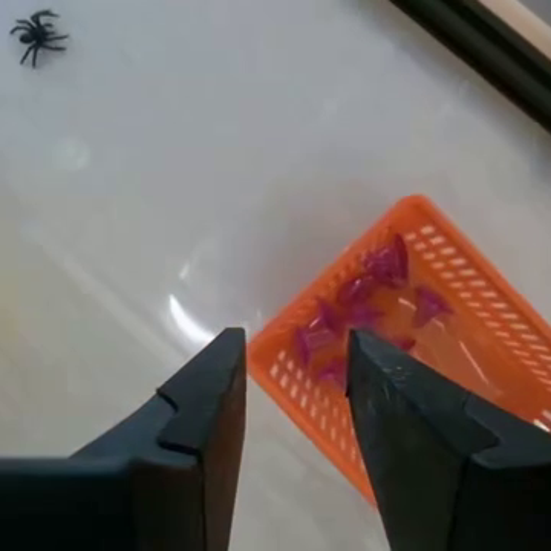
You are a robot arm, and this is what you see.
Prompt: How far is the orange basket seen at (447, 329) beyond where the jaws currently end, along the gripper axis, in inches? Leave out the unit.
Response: 5.8

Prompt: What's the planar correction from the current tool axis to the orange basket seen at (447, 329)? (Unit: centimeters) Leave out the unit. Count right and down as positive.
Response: +9.1, +6.9

